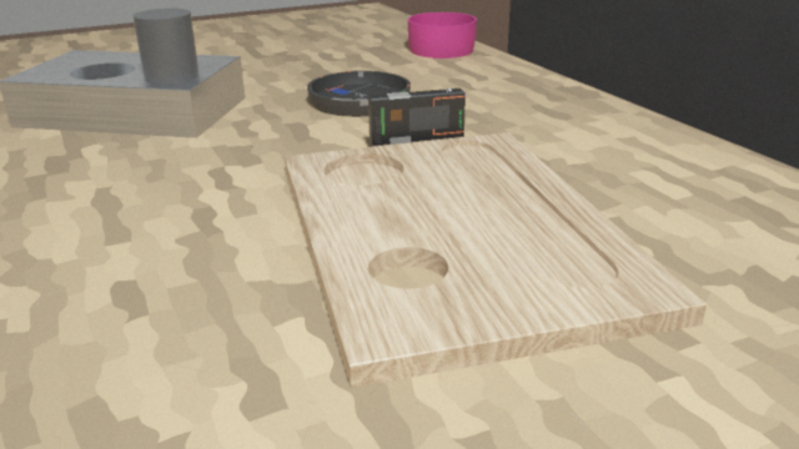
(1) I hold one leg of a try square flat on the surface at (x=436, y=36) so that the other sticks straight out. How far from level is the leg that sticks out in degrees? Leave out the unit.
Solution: 2
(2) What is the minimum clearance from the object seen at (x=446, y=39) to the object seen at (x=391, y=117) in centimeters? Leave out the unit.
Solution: 19.7
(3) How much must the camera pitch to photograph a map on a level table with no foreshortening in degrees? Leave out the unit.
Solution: 62
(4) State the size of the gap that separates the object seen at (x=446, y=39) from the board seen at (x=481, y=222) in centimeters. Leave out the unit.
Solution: 20.9
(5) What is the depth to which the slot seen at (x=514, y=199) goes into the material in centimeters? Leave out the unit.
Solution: 0.3
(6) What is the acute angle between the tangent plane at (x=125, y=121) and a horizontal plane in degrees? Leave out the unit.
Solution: 90
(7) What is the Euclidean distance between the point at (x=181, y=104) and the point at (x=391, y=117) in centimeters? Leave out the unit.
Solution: 13.3
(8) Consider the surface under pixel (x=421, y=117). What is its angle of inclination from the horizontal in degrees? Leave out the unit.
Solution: 90
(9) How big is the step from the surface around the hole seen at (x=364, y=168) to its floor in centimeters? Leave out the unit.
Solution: 0.6
